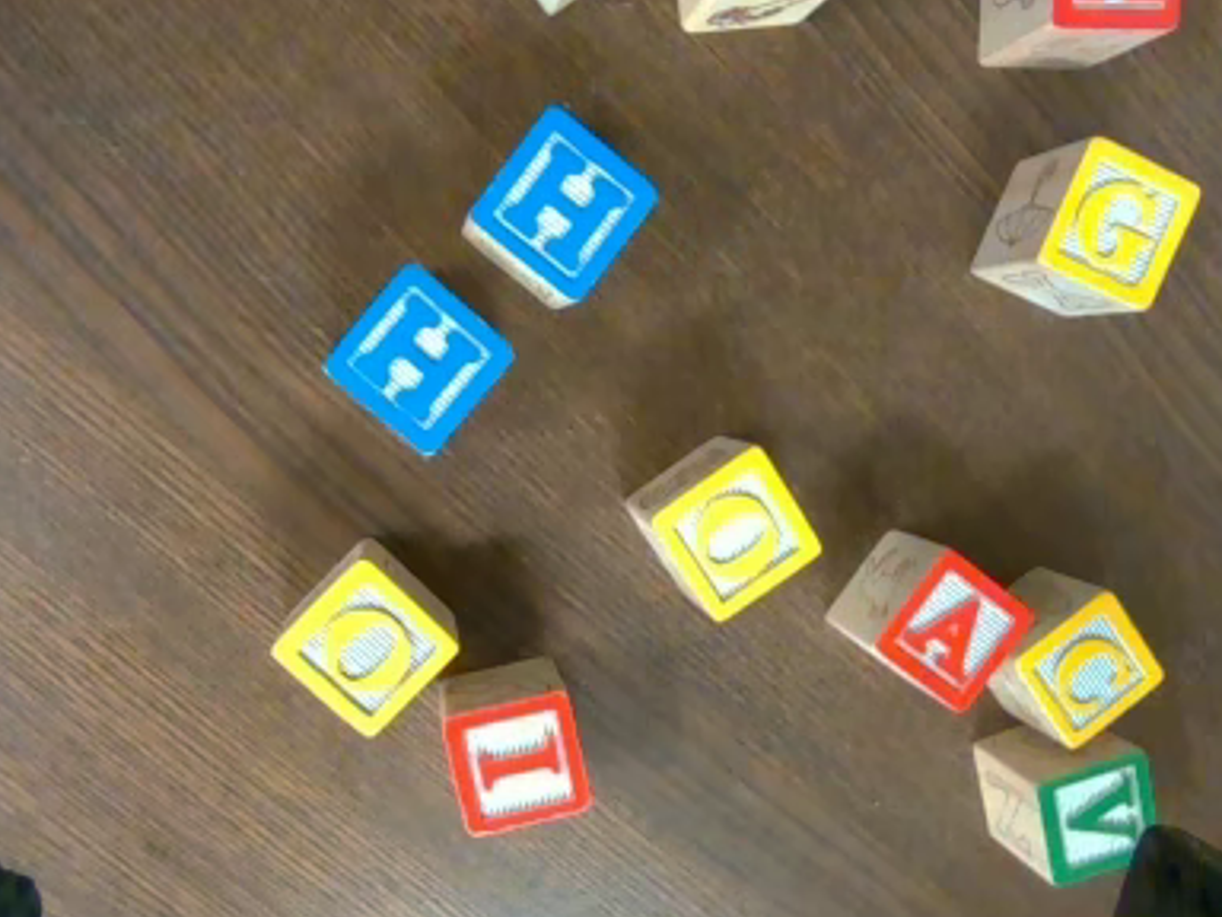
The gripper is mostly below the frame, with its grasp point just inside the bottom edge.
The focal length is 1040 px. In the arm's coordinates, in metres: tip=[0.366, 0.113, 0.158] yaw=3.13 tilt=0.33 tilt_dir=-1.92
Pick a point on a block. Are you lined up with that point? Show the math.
Block: pixel (370, 641)
Spot straight below the gripper: (465, 586)
Offset right in the image: about -0.022 m
Offset up in the image: about -0.007 m
Image right, in the arm's axes = (cos(yaw), sin(yaw)) = (cos(3.13), sin(3.13)) = (-1.000, 0.012)
Image up, in the arm's axes = (-sin(yaw), cos(yaw)) = (-0.012, -1.000)
Move = offset right * image right + offset up * image up = -0.022 * (-1.000, 0.012) + (-0.007) * (-0.012, -1.000) = (0.022, 0.007) m
New position = tip + move = (0.366, 0.113) + (0.022, 0.007) = (0.388, 0.120) m
Distance to move = sqrt(0.022^2 + 0.007^2) = 0.023 m
Lined up (within 0.02 m)? 0.023 >= 0.02, so no
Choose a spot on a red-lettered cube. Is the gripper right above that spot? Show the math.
Red-lettered cube: pixel (921, 609)
Spot straight below the gripper: (465, 586)
Offset right in the image: about 0.106 m
Offset up in the image: about -0.001 m
Image right, in the arm's axes = (cos(yaw), sin(yaw)) = (cos(3.13), sin(3.13)) = (-1.000, 0.012)
Image up, in the arm's axes = (-sin(yaw), cos(yaw)) = (-0.012, -1.000)
Move = offset right * image right + offset up * image up = 0.106 * (-1.000, 0.012) + (-0.001) * (-0.012, -1.000) = (-0.106, 0.002) m
New position = tip + move = (0.366, 0.113) + (-0.106, 0.002) = (0.260, 0.115) m
Distance to move = sqrt((-0.106)^2 + 0.002^2) = 0.106 m
Lined up (within 0.02 m)? 0.106 >= 0.02, so no
